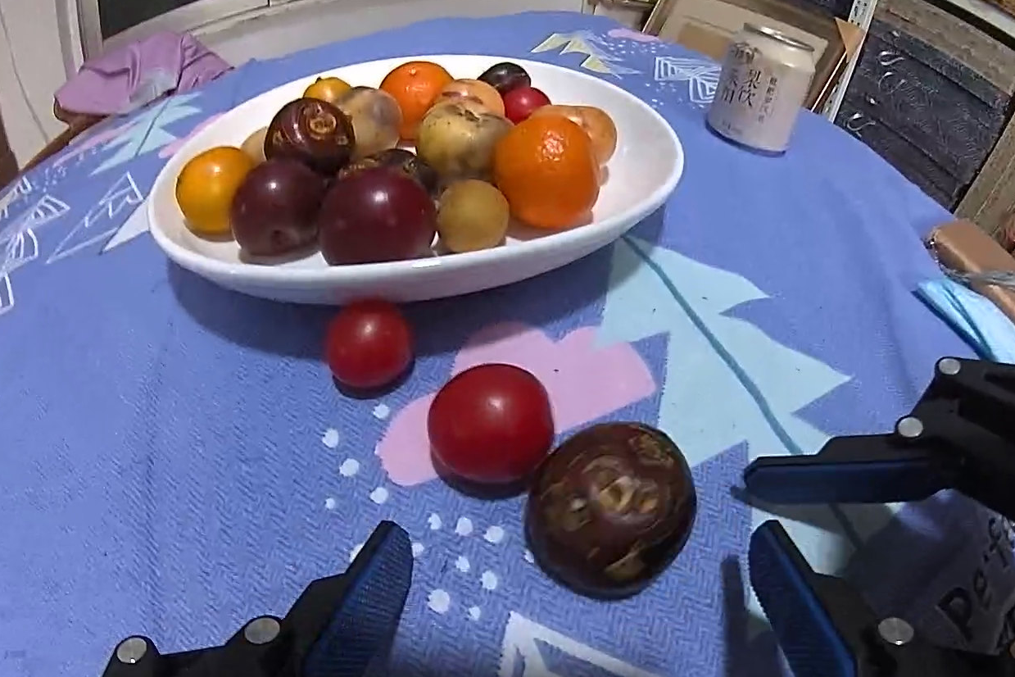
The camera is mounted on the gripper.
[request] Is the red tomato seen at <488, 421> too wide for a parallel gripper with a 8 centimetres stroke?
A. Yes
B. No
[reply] B.
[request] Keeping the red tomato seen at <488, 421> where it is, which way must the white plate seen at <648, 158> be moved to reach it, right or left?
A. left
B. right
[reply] A.
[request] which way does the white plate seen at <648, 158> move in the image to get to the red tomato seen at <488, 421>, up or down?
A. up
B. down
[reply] B.
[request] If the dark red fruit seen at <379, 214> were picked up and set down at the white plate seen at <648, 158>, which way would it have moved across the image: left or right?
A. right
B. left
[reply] A.
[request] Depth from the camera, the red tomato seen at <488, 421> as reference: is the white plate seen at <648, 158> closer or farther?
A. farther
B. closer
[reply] A.
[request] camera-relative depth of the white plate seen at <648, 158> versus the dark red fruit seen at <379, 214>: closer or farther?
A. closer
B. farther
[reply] B.
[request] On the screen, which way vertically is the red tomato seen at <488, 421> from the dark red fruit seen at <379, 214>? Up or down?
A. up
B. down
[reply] B.
